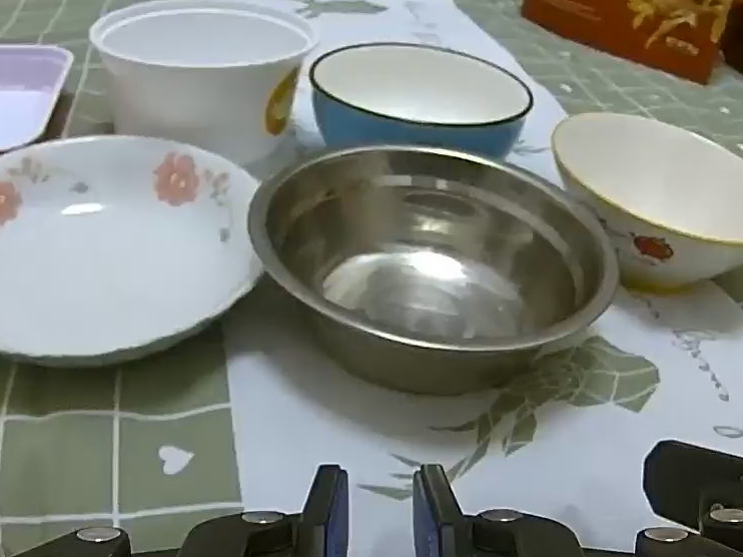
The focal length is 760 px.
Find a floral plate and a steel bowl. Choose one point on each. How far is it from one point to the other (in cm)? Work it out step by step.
Floral plate: at (74, 252), depth ≈ 37.6 cm
Steel bowl: at (436, 266), depth ≈ 39.8 cm
Gap in the image plane ≈ 19.1 cm
Depth gap = 39.8 - 37.6 = 2.2 cm
Straight-line distance = √(gap in the image plane² + depth gap²) = √(19.1² + 2.2²) = 19.2 cm
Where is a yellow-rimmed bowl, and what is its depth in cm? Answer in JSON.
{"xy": [631, 166], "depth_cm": 45.6}
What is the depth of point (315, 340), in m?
0.342
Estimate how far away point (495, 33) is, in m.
0.769
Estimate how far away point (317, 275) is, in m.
0.368
